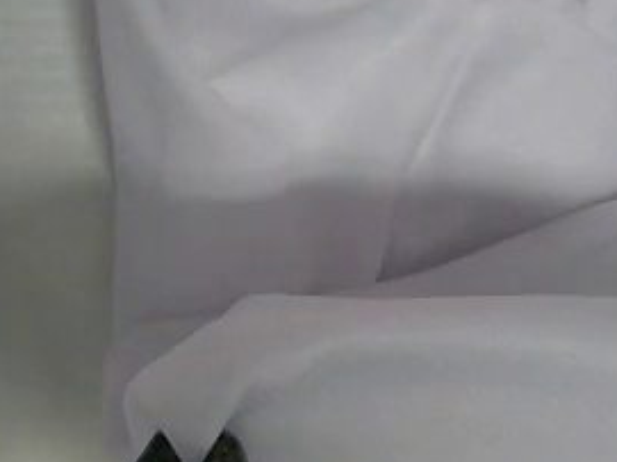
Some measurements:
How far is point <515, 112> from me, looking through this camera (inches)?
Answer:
10.1 inches.
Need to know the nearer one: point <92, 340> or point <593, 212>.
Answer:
Point <92, 340>.
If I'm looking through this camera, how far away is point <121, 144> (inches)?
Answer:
8.4 inches.
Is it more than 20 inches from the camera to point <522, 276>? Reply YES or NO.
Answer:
NO.
